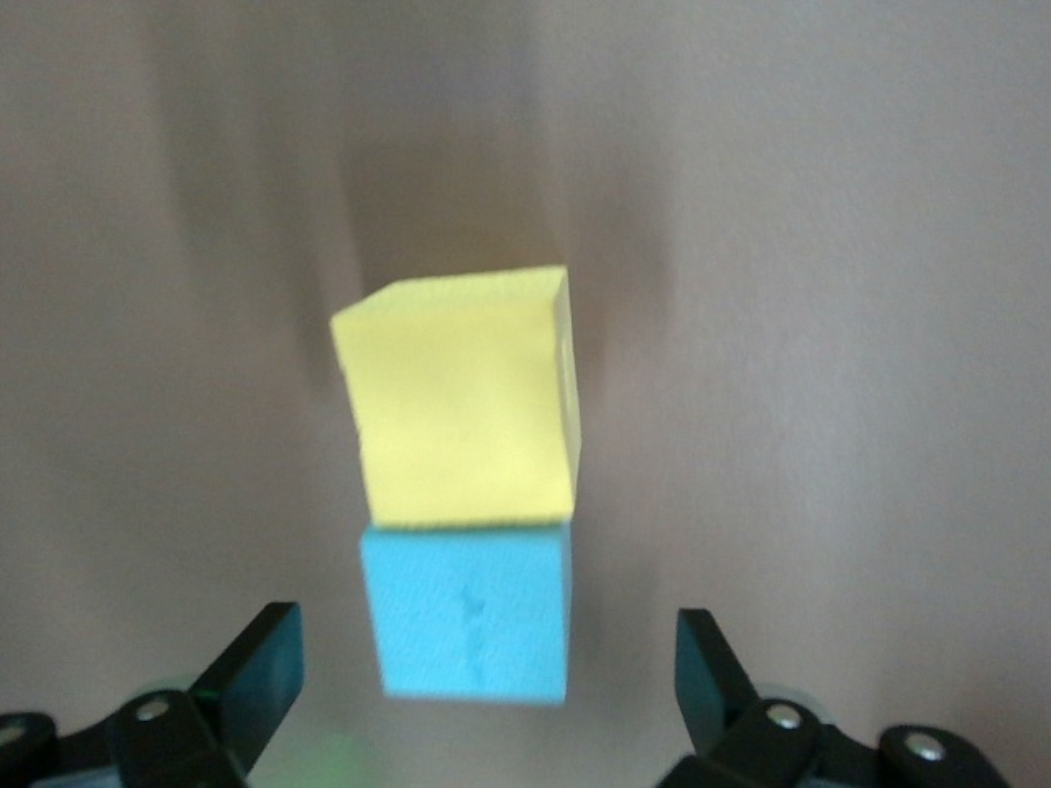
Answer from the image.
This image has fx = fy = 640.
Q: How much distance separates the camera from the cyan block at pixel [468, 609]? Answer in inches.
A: about 7.3 in
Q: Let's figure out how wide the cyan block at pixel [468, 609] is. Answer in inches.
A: about 2.3 in
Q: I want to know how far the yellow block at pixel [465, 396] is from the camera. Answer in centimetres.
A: about 16.3 cm
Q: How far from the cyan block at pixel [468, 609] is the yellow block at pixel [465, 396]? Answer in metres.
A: about 0.066 m
